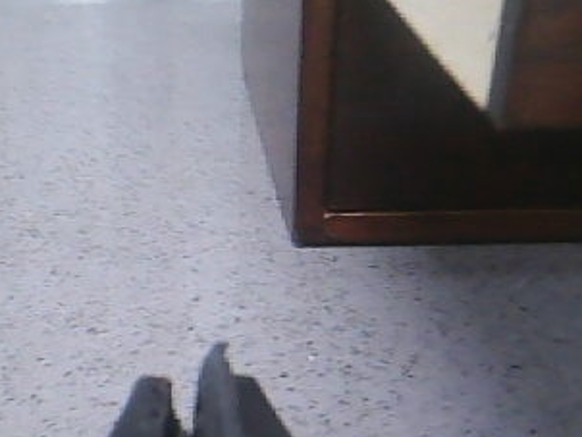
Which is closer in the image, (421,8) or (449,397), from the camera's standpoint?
(421,8)

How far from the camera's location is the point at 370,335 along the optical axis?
1.025 ft

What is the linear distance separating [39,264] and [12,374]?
2.85 inches

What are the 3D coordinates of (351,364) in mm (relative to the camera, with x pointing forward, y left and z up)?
(297, -19, -46)

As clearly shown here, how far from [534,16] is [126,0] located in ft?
2.026

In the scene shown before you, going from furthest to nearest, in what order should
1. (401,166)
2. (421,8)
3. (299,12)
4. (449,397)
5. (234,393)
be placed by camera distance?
1. (401,166)
2. (299,12)
3. (449,397)
4. (421,8)
5. (234,393)

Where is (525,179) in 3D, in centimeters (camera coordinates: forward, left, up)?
(36.9, -8.8, 1.5)

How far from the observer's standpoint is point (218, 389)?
10.8cm

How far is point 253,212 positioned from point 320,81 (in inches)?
2.95

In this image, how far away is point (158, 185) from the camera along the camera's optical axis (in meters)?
0.421

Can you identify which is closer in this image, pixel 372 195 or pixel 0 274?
pixel 0 274

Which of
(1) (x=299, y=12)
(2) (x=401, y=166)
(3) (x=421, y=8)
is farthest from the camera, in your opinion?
(2) (x=401, y=166)

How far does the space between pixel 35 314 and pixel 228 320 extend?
0.216 feet

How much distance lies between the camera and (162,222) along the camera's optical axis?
1.264 feet

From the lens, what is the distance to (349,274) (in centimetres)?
35.2

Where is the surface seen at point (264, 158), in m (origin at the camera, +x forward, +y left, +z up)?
(0.456, 0.013, 0.029)

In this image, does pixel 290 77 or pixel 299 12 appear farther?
pixel 290 77

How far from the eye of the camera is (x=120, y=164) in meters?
0.444

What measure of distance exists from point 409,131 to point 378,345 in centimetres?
8.9

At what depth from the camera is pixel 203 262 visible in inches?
13.97

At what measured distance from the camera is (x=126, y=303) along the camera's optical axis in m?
0.325

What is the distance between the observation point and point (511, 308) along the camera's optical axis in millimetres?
333

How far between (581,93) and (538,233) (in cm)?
20.4
